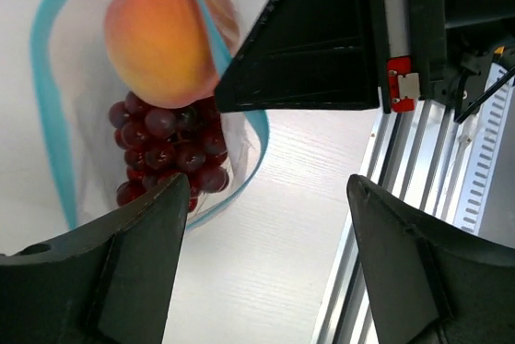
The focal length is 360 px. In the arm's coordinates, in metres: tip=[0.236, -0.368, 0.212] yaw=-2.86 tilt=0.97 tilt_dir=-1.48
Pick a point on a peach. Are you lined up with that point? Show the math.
Peach: at (157, 42)
Where the gripper would land if lowered vertically: (231, 177)
Error right in the picture ≈ -0.050 m
Error up in the picture ≈ 0.070 m
Picture right, in the arm's axes = (cos(yaw), sin(yaw)) = (cos(-2.86), sin(-2.86)) = (-0.961, -0.278)
Picture up, in the arm's axes = (-sin(yaw), cos(yaw)) = (0.278, -0.961)
Move = error right × picture right + error up × picture up = -0.050 × (-0.961, -0.278) + 0.070 × (0.278, -0.961) = (0.068, -0.053) m
Target = tip + move = (0.236, -0.368) + (0.068, -0.053) = (0.304, -0.421) m
Distance to move = √(0.068² + (-0.053)²) = 0.086 m
Lined up (within 0.02 m)? 0.086 ≥ 0.02, so no
